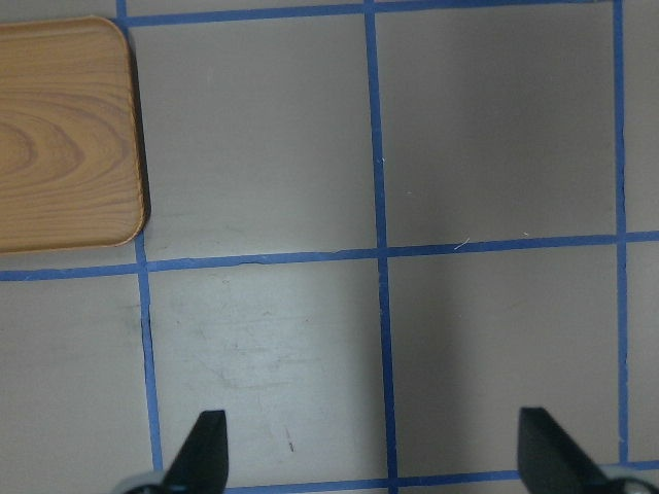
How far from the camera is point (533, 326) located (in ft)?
1.592

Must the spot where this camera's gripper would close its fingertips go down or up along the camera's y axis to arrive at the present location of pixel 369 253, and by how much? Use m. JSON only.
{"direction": "up", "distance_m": 0.051}

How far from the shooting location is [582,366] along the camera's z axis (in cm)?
48.8

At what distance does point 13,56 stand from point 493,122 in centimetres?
47.6

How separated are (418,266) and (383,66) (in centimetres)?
20.1

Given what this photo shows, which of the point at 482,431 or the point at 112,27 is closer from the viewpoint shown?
the point at 112,27

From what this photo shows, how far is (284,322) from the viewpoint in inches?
19.03

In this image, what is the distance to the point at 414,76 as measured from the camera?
470 mm

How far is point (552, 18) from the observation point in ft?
1.530

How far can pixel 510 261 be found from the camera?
481mm

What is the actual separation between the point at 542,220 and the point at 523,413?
0.377 meters

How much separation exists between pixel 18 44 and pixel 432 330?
498mm

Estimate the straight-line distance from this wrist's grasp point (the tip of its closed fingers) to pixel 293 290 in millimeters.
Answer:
326

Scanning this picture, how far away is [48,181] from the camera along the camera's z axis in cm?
47.1

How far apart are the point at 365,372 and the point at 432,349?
0.240ft

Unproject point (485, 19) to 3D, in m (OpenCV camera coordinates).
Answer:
(0.149, -0.223, 0.466)

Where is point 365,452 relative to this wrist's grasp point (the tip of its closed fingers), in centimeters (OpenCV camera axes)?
(2.0, 15.5, 33.2)

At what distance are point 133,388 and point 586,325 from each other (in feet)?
1.533

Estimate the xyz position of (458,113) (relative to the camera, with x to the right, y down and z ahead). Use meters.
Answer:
(0.124, -0.131, 0.472)

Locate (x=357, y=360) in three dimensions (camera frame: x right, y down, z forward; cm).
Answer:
(2.4, 11.7, 48.6)

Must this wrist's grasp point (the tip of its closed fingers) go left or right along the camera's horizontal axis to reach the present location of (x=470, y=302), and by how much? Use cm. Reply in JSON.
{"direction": "right", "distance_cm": 12.6}

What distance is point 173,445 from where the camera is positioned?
491 mm

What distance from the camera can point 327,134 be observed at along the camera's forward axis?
47.3 centimetres

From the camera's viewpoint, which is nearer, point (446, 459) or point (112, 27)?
point (112, 27)
